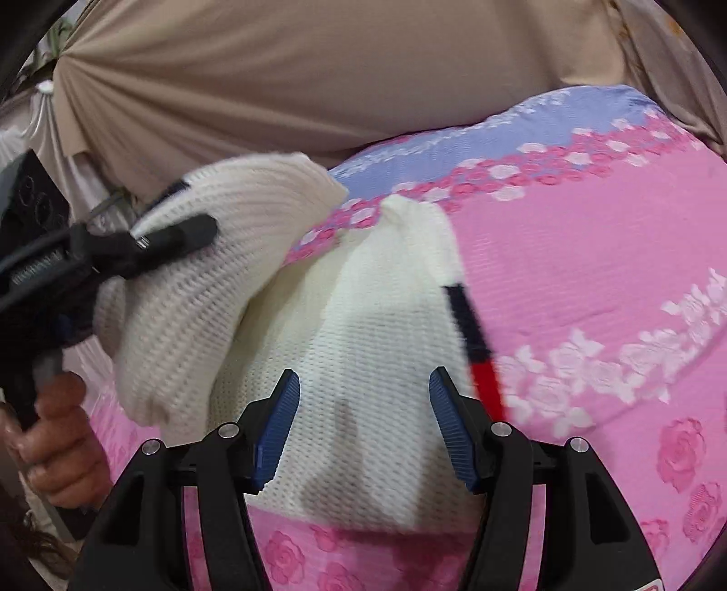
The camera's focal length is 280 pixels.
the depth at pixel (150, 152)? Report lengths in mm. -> Depth: 586 mm.
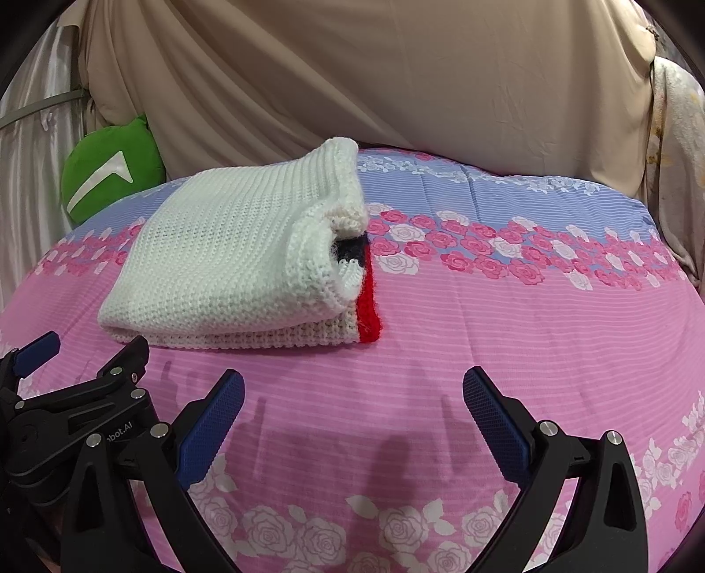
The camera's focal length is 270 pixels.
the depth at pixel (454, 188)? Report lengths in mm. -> Depth: 361 mm.
